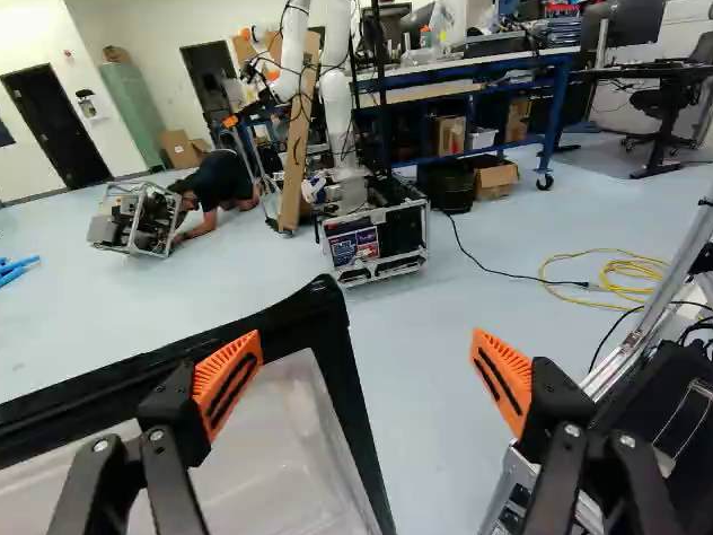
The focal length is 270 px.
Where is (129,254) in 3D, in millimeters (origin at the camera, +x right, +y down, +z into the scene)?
(-1977, -110, 2396)

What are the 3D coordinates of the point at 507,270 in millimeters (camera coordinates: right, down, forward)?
(865, 18, 1502)

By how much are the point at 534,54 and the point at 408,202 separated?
1591 mm

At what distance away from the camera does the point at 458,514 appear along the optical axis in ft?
2.107

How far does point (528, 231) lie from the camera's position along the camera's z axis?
1820mm

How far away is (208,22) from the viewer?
517.4cm

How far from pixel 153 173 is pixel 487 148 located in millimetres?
6231

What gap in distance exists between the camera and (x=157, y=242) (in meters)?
2.197

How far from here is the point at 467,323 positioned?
3.996ft

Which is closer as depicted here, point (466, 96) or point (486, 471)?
point (486, 471)

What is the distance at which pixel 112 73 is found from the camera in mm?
4703

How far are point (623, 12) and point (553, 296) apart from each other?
3460 millimetres

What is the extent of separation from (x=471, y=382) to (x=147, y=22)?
7.568 metres

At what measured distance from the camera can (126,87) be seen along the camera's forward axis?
16.048 feet

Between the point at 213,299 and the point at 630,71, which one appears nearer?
the point at 213,299

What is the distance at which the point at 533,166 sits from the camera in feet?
9.720

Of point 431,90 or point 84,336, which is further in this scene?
point 431,90

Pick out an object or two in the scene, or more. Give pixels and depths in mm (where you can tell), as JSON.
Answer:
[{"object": "yellow cable", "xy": [633, 269]}, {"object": "workbench", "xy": [468, 80], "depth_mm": 1959}, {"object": "door", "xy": [55, 126]}]
